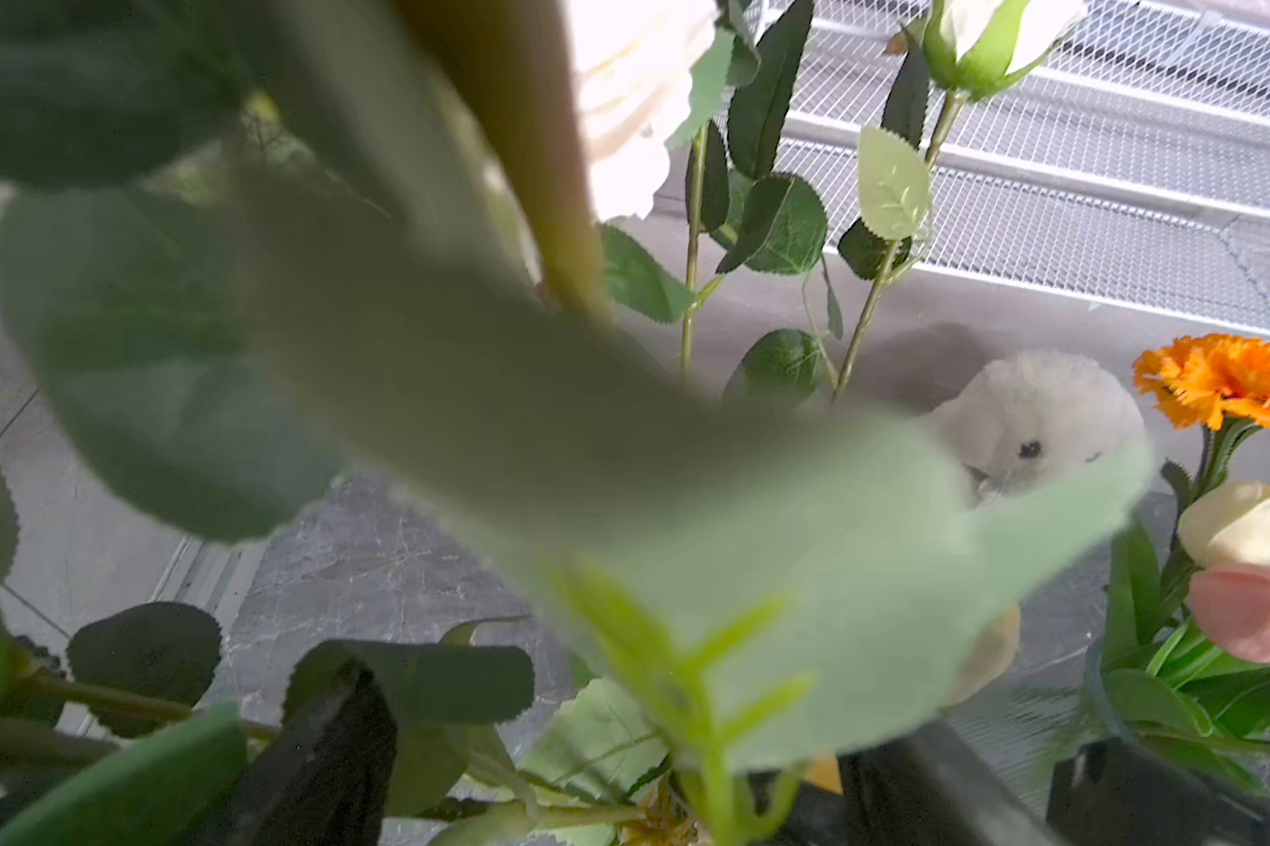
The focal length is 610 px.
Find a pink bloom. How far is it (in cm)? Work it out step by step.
Pixel: (1261, 611)
Edge pixels: (1265, 565), (1265, 663)
Size in the image = 663 - 565 = 98 px
Actual size: about 3.7 cm
Distance = focal length * actual size / size in the image = 610 * 3.7 / 98 = 23.0 cm
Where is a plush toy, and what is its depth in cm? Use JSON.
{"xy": [1044, 412], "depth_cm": 44.8}
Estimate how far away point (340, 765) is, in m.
0.08
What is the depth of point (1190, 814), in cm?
11.3
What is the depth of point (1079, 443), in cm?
44.5
